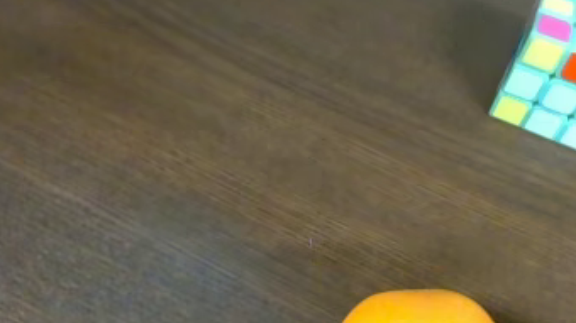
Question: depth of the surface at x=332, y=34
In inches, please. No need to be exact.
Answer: About 13 inches.

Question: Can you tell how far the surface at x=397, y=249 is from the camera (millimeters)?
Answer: It's about 236 millimeters away.

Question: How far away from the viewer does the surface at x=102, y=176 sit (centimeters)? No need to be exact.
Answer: The depth is 25 centimeters.

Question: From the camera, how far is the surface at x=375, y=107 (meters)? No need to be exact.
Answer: That's 0.29 meters.

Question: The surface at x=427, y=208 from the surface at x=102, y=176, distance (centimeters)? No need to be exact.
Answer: Just about 15 centimeters.

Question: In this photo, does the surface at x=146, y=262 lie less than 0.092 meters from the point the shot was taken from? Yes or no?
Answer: No.

